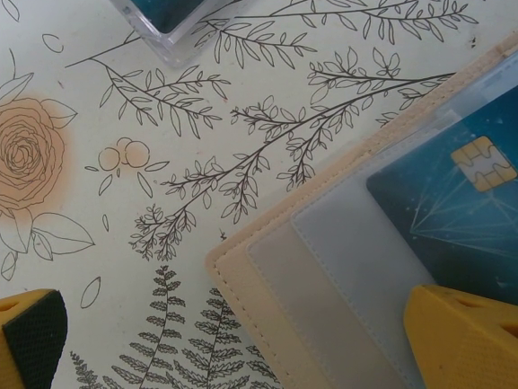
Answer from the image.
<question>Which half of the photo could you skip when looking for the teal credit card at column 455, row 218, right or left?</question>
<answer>left</answer>
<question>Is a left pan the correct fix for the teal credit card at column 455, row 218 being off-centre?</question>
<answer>no</answer>
